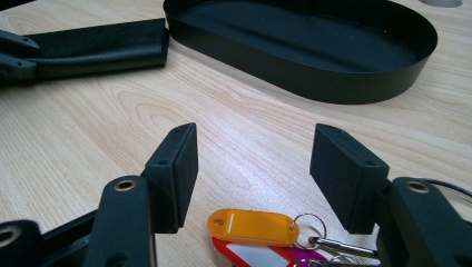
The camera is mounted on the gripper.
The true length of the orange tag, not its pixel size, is 5 centimetres.
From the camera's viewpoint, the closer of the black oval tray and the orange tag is the orange tag.
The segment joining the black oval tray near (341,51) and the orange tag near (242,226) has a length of 21 centimetres.
